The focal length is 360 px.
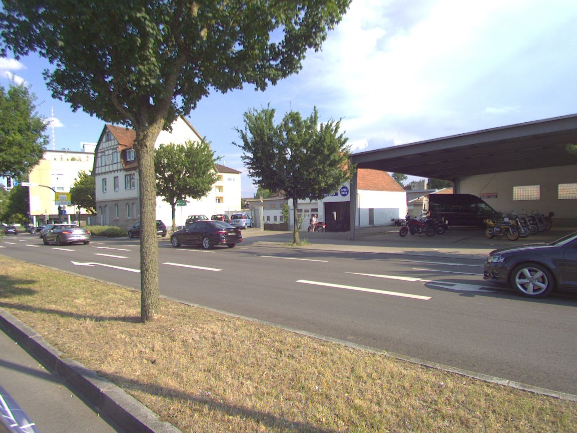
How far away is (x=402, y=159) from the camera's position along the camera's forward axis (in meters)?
23.1

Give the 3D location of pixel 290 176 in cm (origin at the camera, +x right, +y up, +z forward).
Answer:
(11, 208, 1924)

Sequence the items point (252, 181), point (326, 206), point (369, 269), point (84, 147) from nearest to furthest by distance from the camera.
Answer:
point (369, 269)
point (252, 181)
point (326, 206)
point (84, 147)

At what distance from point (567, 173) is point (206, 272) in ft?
106

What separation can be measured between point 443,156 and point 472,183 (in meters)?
16.2

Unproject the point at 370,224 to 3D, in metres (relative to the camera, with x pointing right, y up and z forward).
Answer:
(7.70, -0.71, 33.78)

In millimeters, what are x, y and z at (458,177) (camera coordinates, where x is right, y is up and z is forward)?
(14975, 3354, 31882)

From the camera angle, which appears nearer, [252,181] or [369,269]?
[369,269]

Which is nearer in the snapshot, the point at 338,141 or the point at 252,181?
the point at 338,141

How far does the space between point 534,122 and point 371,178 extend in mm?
22410

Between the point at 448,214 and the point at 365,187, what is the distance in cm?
870

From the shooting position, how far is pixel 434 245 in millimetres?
17127

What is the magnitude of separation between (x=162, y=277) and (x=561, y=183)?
110 ft

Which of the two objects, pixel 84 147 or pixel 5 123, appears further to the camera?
pixel 84 147

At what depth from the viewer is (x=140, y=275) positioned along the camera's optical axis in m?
9.76

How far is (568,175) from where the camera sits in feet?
97.9

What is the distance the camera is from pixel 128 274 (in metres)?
10.1

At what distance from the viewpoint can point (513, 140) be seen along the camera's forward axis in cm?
1862

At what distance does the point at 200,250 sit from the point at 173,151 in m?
10.2

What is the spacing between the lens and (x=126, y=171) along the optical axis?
3698 centimetres

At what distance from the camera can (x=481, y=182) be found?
34.5 m

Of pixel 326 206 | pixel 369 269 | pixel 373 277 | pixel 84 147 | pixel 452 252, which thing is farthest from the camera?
pixel 84 147

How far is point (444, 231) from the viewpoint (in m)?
23.0
